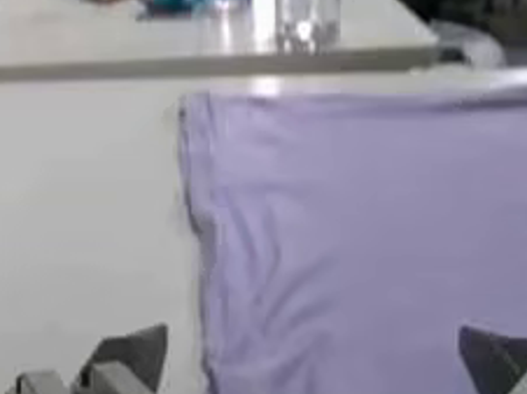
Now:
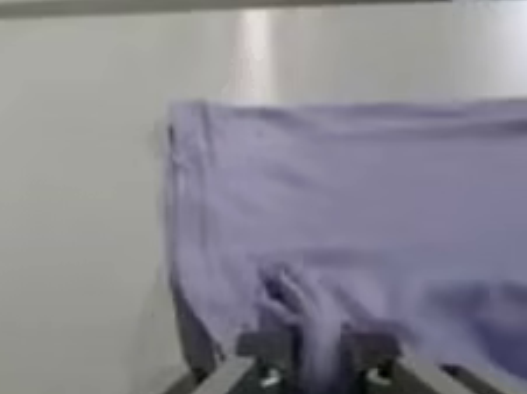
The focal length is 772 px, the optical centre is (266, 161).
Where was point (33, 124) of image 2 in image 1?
[45, 190]
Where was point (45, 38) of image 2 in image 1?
[60, 102]
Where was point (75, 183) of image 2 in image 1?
[82, 251]
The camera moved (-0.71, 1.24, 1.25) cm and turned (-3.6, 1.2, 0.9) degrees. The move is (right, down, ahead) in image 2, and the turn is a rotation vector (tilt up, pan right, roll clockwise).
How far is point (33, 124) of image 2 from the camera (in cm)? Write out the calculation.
In image 1: (45, 190)
Lens distortion: small
Corrected for the turn = (45, 190) rotated by (3.6, -1.2, -0.9) degrees = (28, 145)
Disparity in y = 145 - 124 = 21 px
Pixels from centre = 145 - 161 = -16 px
Depth = (focal length × move down - pixels from centre × move ahead) / disparity = (772 × 1.24 - (-16) × 1.25) / 21 = (957.28 - (-20)) / 21 = 977.28 / 21 = 46.5 cm
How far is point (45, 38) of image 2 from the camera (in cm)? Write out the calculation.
In image 1: (60, 102)
Lens distortion: small
Corrected for the turn = (60, 102) rotated by (3.6, -1.2, -0.9) degrees = (40, 56)
Disparity in y = 56 - 38 = 18 px
Pixels from centre = 56 - 161 = -105 px
Depth = (focal length × move down - pixels from centre × move ahead) / disparity = (772 × 1.24 - (-105) × 1.25) / 18 = (957.28 - (-131.25)) / 18 = 1088.53 / 18 = 60.5 cm
